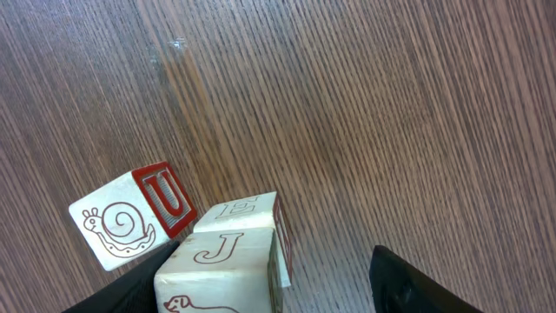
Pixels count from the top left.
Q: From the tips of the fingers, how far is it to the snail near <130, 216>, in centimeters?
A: 5.5 cm
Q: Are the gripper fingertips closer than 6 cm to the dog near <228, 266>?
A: yes
